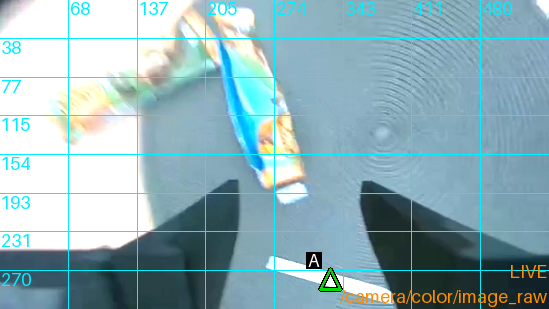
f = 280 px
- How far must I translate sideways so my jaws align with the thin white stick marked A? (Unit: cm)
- Right: 3.2 centimeters
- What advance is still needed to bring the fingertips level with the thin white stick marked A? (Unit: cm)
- ~6.4 centimeters
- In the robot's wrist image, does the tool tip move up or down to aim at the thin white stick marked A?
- Down
